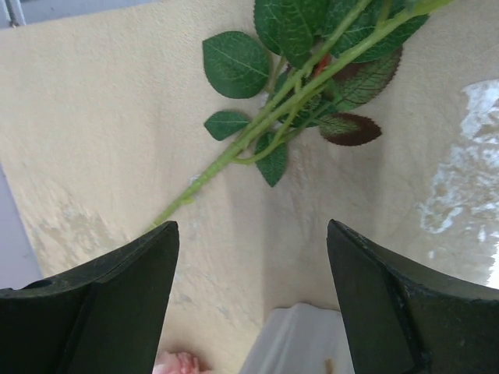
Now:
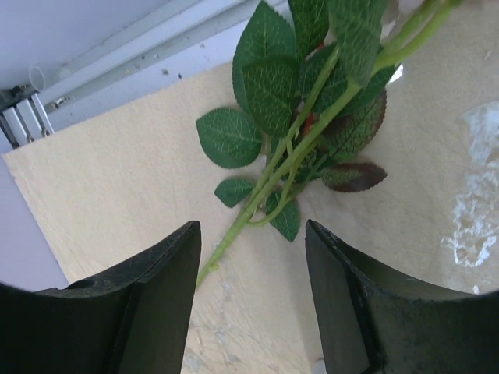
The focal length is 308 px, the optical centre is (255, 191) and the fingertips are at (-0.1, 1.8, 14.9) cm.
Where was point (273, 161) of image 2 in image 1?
[276, 99]
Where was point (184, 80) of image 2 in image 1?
out of view
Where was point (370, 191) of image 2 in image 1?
[362, 147]
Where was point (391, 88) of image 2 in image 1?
[407, 47]
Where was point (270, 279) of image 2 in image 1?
[241, 222]
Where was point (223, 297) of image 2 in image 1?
[188, 235]
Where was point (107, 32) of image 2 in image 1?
out of view
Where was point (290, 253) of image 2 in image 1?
[267, 198]
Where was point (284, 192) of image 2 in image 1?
[278, 133]
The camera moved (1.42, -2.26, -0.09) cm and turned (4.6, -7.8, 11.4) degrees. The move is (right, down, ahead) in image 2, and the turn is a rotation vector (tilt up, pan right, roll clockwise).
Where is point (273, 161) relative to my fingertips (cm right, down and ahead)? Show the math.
In image 1: (276, 99)
Lens distortion: small
With the camera's turn undone = (276, 99) rotated by (-4.6, 7.8, -11.4) degrees = (301, 118)
Shift in y = 118 − 161 = -43 px
Pixels from centre = 118 − 191 = -73 px
Depth = (focal length × move down − pixels from centre × move ahead) ÷ shift = (308 × (-2.26) − (-73) × (-0.09)) ÷ (-43) = (-696.08 − 6.57) ÷ (-43) = -702.65 ÷ (-43) = 16.3 cm
Right of the camera = (x − centre x) × depth ÷ focal length = (273 − 255) × 16.3 ÷ 308 = 1.0 cm
Down from the camera = (y − centre y) × depth ÷ focal length = (161 − 191) × 16.3 ÷ 308 = -1.6 cm
Offset = (right, down, depth) − fingertips = (1.0, -1.6, 16.3) − (-0.1, 1.8, 14.9) = (1.1, -3.4, 1.4) cm
Between the fingers? no
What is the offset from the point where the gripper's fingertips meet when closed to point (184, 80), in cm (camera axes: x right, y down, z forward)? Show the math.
In image 1: out of view, so can't triangulate
Estimated depth ≈ 17.3 cm
Right of the camera = (x − centre x) × depth ÷ focal length = (184 − 255) × 17.3 ÷ 308 = -4.0 cm
Down from the camera = (y − centre y) × depth ÷ focal length = (80 − 191) × 17.3 ÷ 308 = -6.2 cm
Offset = (right, down, depth) − fingertips = (-4.0, -6.2, 17.3) − (-0.1, 1.8, 14.9) = (-3.9, -8.0, 2.4) cm
Between the fingers? no
